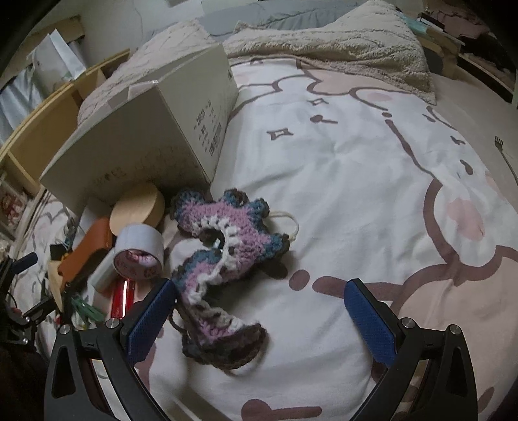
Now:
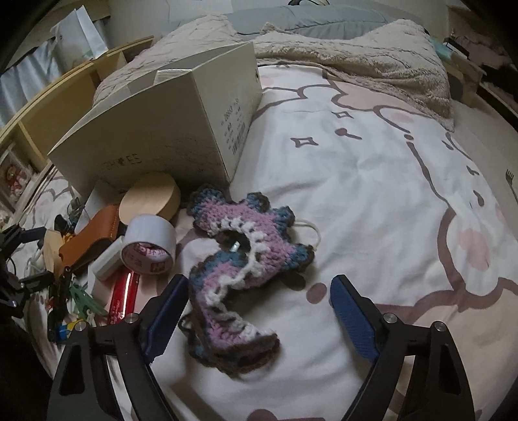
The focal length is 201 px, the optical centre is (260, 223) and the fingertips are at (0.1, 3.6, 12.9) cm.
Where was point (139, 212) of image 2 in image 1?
[127, 222]
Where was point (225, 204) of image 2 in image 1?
[204, 204]
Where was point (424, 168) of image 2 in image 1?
[404, 144]
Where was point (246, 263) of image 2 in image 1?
[220, 258]
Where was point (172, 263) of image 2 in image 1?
[161, 266]
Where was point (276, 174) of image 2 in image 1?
[253, 168]
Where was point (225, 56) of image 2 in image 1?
[191, 63]
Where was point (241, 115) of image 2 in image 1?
[216, 117]
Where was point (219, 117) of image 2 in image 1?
[190, 122]
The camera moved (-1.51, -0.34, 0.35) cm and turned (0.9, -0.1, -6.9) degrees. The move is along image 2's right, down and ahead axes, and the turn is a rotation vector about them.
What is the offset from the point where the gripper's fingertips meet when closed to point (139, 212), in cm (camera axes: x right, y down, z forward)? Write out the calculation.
In image 1: (127, 222)
Lens distortion: too large to triangulate
Depth by eye ≈ 15.7 cm
Right of the camera ≈ -11.0 cm
Down from the camera ≈ -1.0 cm
Offset = (right, down, depth) - fingertips = (-11.0, -1.0, 15.7) - (0.1, 3.6, 12.9) = (-11.1, -4.6, 2.8) cm
Between the fingers? no
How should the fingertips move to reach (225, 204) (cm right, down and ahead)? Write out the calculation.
In image 1: (204, 204)
Lens distortion: small
With the camera's turn undone = (204, 204) rotated by (-0.9, 0.1, 6.9) degrees = (207, 201)
Parallax in x = 207 - 225 = -18 px
Pixels from centre = 207 - 260 = -53 px
Depth = (focal length × move right - pixels from centre × move ahead) / parallax = (201 × (-1.51) - (-53) × 0.35) / (-18) = (-303.51 - (-18.55)) / (-18) = -284.96 / (-18) = 15.8 cm
Right of the camera = (x - centre x) × depth / focal length = (225 - 260) × 15.8 / 201 = -2.8 cm
Down from the camera = (y - centre y) × depth / focal length = (204 - 223) × 15.8 / 201 = -1.5 cm
Offset = (right, down, depth) - fingertips = (-2.8, -1.5, 15.8) - (0.1, 3.6, 12.9) = (-2.9, -5.1, 2.9) cm
Between the fingers? no
